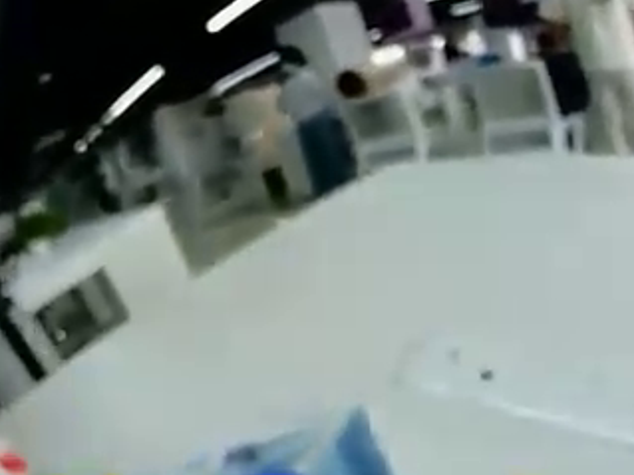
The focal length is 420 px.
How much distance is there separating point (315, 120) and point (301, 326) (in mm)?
3172

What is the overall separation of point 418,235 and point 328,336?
217 mm

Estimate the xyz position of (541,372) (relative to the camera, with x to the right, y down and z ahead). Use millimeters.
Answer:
(148, 83, 238)

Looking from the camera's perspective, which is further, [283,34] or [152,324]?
[283,34]

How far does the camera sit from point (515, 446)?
19.3 centimetres

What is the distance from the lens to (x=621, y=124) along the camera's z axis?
195.8 centimetres

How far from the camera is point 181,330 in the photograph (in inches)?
19.22

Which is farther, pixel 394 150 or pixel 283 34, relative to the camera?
pixel 283 34

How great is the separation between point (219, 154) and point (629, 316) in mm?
5153

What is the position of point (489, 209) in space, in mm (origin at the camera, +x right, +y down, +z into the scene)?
(229, -43, 532)

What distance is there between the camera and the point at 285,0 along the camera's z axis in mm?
4647

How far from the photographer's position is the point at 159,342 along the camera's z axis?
478mm

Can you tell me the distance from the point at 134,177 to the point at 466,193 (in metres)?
4.765

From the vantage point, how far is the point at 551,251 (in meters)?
0.380

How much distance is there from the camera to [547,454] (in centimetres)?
18.0

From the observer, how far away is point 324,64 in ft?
15.583

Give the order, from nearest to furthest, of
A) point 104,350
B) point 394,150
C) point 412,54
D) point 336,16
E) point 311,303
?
point 311,303 < point 104,350 < point 394,150 < point 412,54 < point 336,16

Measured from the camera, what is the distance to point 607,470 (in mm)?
153

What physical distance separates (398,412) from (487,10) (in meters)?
3.273

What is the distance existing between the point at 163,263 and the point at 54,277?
1.802 ft

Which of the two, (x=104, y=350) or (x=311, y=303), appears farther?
(x=104, y=350)

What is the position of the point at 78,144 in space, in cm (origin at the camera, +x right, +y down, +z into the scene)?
(-277.2, -120.2, 434.7)

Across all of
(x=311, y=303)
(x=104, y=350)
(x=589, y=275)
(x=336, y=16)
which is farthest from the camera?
(x=336, y=16)
